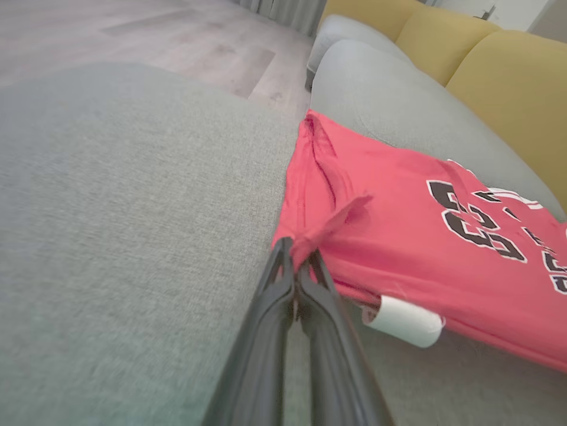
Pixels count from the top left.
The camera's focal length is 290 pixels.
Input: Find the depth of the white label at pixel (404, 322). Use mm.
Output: 109 millimetres
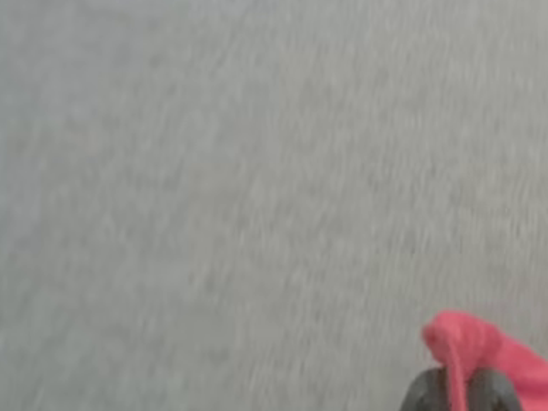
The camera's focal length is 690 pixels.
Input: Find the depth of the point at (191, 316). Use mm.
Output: 160 millimetres
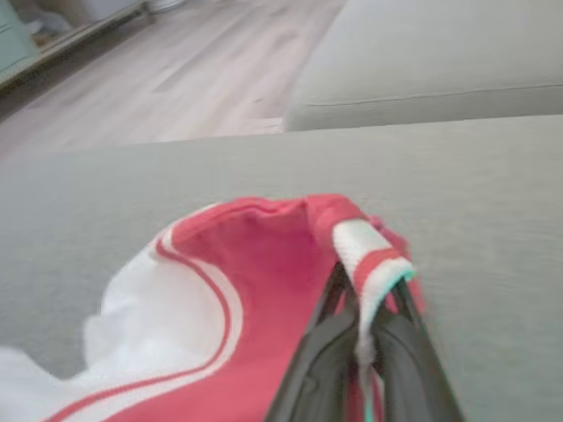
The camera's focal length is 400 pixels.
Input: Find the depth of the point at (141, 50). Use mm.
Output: 2473 millimetres
